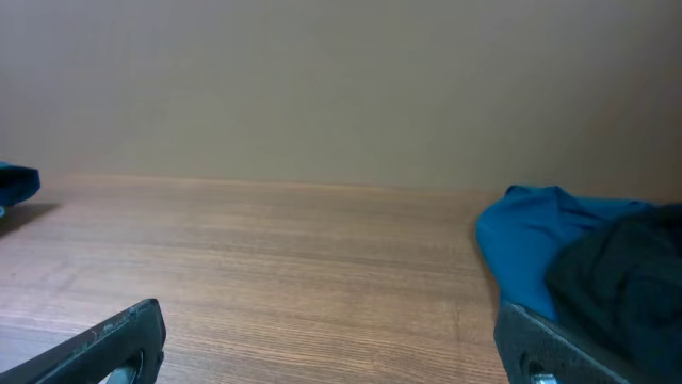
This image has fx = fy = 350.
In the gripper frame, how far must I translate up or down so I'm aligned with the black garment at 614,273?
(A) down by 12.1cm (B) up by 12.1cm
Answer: (A)
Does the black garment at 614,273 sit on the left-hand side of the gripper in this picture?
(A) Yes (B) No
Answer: (B)
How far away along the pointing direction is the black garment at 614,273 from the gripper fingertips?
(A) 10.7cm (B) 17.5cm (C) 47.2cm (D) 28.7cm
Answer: (B)
